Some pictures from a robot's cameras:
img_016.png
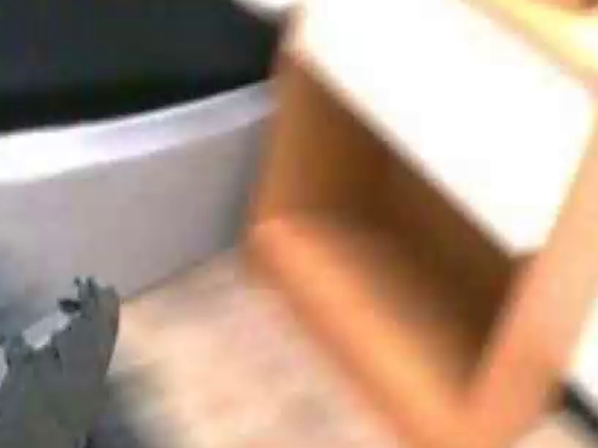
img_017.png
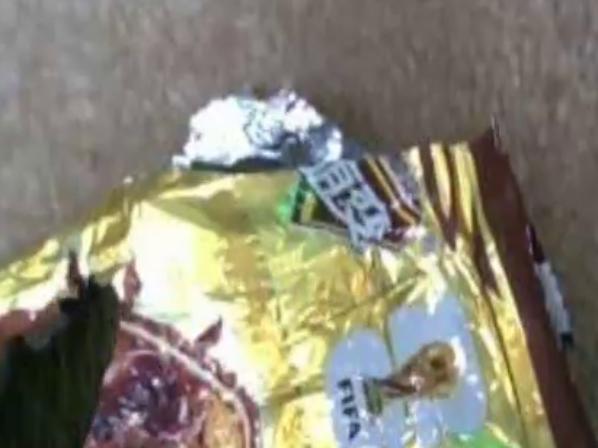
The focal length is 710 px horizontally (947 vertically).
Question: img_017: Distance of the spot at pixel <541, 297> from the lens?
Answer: 127 millimeters.

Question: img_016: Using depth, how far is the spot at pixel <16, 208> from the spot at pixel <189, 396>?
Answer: 248 millimeters.

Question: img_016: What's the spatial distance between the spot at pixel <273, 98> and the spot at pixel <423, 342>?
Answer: 331 millimeters.

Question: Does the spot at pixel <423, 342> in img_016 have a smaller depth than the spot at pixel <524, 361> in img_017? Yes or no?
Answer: No.

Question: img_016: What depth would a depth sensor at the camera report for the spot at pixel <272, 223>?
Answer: 1020 millimeters.

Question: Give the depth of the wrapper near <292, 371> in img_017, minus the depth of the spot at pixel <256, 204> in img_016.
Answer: -851 millimeters.

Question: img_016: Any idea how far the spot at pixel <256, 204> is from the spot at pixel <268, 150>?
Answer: 64 millimeters.

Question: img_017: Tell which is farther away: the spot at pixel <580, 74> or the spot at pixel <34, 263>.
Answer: The spot at pixel <34, 263>.

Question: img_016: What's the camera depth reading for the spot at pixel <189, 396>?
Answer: 838 millimeters.

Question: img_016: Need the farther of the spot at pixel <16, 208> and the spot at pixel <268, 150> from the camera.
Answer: The spot at pixel <268, 150>.

